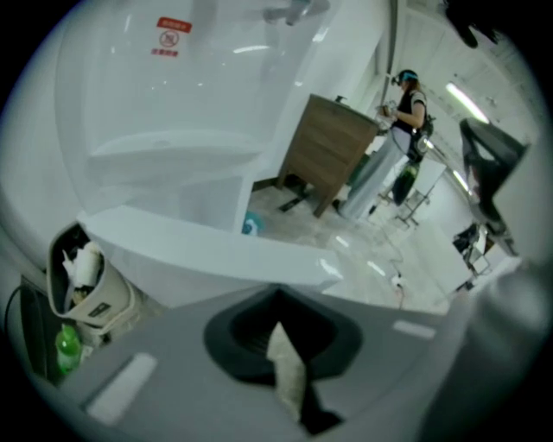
1. how far away is the wooden cabinet from the camera in this shot
Measure in m. Digits only.
0.730
